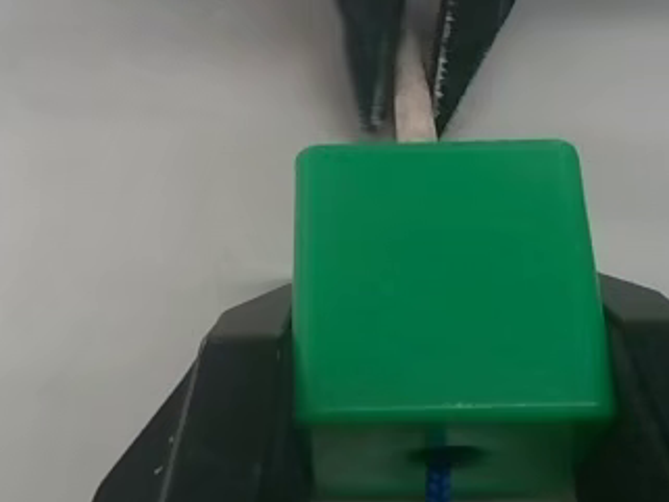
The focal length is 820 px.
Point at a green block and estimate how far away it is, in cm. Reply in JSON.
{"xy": [449, 317], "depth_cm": 7.4}
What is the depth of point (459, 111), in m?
0.121
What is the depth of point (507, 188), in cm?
7.8
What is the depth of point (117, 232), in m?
0.109
